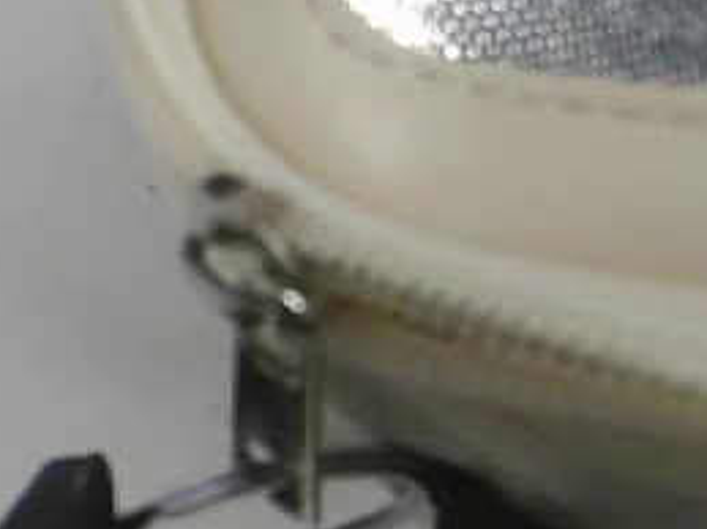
Is the surface at (661, 279) or is the surface at (99, 312) the farther one from the camera?
the surface at (99, 312)
Is the surface at (459, 186) or is the surface at (64, 104) the farther one from the camera?
the surface at (64, 104)
Is the surface at (165, 238) or is the surface at (399, 219) the farther one from the camera?
the surface at (165, 238)
How far is it from the surface at (697, 301) over to the surface at (99, 312)?
approx. 18.2cm
